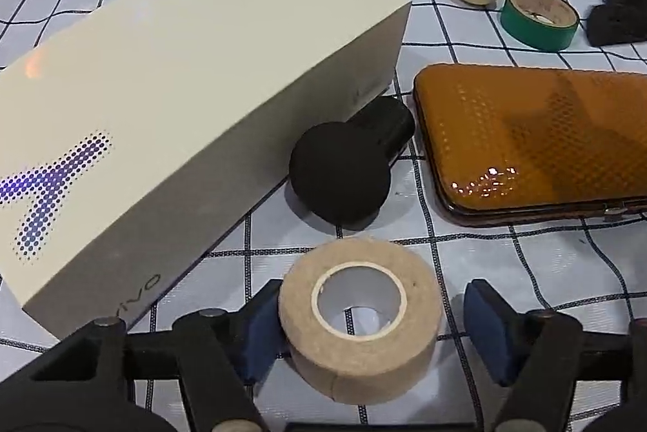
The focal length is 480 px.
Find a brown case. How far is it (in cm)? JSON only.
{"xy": [522, 143], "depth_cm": 19.4}
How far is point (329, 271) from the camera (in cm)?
14.5
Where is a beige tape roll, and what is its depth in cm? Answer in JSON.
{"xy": [342, 274], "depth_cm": 14.7}
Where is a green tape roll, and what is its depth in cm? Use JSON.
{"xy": [536, 17], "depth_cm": 26.7}
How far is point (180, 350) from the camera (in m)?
0.082
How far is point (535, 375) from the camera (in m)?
0.075
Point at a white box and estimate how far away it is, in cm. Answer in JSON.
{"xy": [102, 161], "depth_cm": 12.3}
